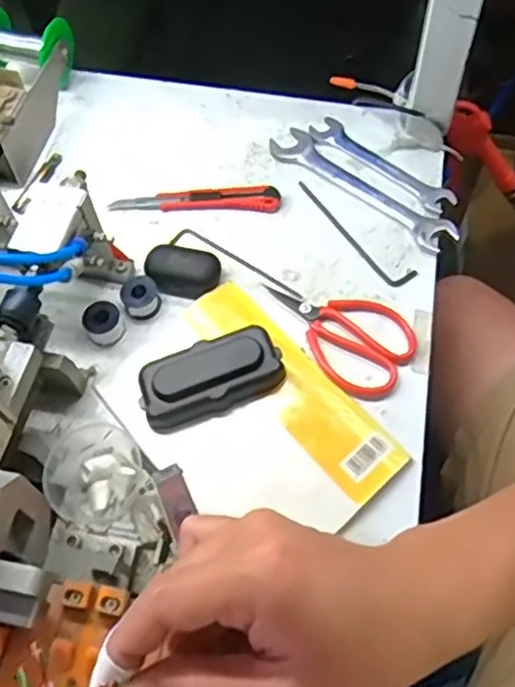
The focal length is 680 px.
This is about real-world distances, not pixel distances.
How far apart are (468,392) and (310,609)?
0.423 meters

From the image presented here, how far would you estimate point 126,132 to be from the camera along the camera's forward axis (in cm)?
66.0

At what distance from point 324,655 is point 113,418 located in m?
0.301

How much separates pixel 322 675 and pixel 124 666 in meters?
0.073

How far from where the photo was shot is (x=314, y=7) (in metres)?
0.989

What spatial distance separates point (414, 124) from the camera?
2.026 ft

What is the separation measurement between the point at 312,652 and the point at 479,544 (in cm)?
9.5

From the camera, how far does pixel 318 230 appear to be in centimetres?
59.6

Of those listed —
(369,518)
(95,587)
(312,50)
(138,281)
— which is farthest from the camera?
(312,50)

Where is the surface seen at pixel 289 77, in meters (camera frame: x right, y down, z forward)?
(0.059, -0.485, 1.174)

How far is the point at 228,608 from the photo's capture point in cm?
26.0

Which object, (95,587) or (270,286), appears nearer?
(95,587)

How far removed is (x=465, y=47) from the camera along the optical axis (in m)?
0.526

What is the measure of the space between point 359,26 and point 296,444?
0.708 m

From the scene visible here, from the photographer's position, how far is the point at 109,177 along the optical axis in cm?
64.4

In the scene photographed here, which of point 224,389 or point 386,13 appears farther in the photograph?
point 386,13

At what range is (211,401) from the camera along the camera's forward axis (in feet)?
1.673

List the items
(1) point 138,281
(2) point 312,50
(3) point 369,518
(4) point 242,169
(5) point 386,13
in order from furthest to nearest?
(2) point 312,50 > (5) point 386,13 > (4) point 242,169 > (1) point 138,281 > (3) point 369,518

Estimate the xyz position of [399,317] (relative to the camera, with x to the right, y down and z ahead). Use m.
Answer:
(0.117, -0.022, 0.556)

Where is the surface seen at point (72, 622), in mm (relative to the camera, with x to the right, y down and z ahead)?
(-88, 131, 348)

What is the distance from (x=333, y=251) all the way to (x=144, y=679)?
38.7cm

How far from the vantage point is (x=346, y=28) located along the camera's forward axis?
972 mm

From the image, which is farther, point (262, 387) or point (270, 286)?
point (270, 286)
